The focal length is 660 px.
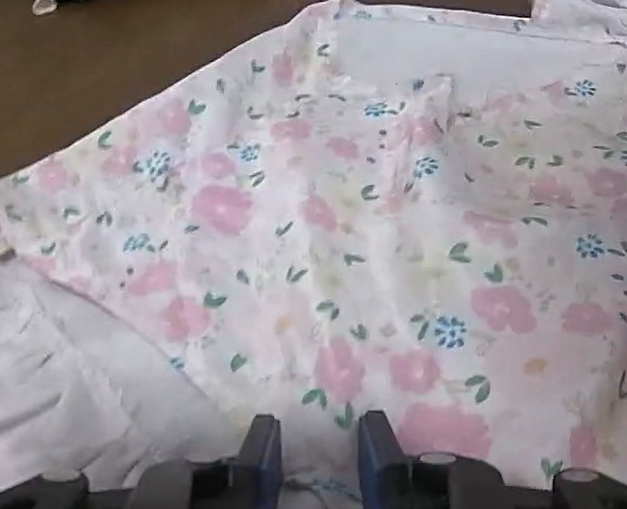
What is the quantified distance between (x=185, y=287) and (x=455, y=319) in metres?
0.087

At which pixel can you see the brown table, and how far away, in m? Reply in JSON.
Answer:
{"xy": [56, 56], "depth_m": 0.361}

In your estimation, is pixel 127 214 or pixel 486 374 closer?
pixel 486 374

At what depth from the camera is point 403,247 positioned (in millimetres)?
207

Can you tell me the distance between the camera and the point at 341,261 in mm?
208

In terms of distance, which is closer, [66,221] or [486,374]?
[486,374]

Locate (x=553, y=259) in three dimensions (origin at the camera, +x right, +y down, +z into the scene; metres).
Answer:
(0.076, 0.002, 0.193)

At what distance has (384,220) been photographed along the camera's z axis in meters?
0.218

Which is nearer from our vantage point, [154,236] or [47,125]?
[154,236]

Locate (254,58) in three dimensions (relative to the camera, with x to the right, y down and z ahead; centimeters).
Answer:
(-2.7, -8.9, 28.2)

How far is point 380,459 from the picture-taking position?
0.107 metres

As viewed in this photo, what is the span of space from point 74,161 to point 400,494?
0.205 metres

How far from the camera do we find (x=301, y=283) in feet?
0.667

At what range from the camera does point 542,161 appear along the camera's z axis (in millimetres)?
232

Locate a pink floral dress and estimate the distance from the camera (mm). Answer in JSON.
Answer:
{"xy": [320, 214], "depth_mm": 226}

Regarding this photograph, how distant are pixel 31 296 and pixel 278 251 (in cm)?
8.8

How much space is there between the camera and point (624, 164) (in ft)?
0.719

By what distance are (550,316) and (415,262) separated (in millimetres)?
46

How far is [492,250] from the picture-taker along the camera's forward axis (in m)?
0.200
